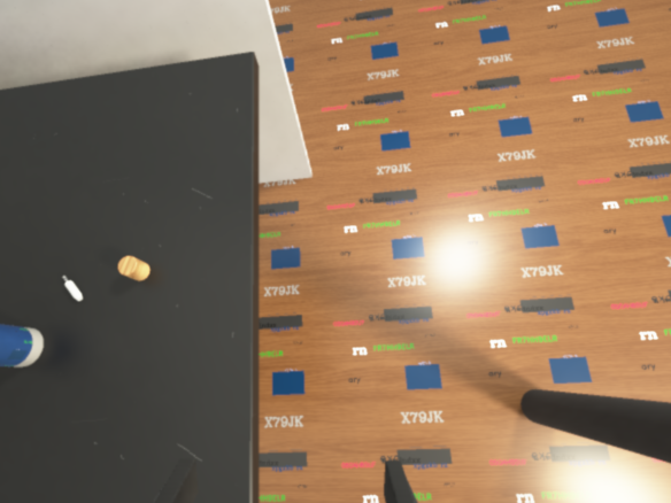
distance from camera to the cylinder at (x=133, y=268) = 17.0 in.
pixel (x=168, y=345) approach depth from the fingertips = 12.1 in.
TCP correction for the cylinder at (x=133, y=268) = Left by 9.1 in and up by 1.0 in.
